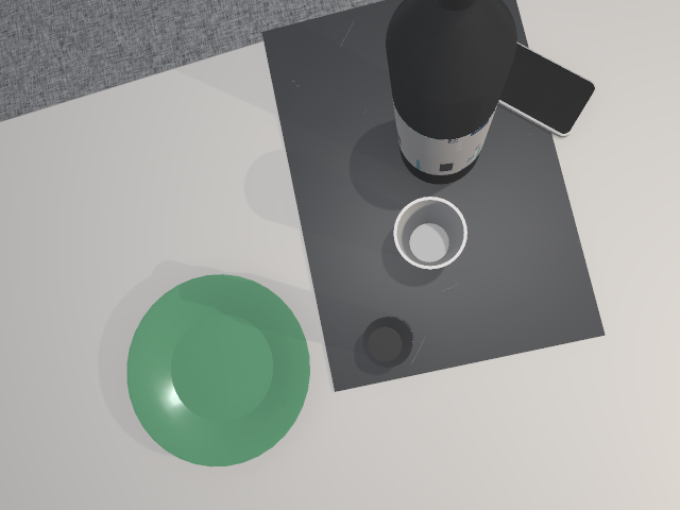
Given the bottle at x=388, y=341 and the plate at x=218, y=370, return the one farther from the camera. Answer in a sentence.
The farther one is the plate.

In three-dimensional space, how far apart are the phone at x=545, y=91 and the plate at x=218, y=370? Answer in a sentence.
It's about 46.3 cm.

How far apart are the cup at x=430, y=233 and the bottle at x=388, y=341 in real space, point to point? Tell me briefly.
Just about 15.5 cm.

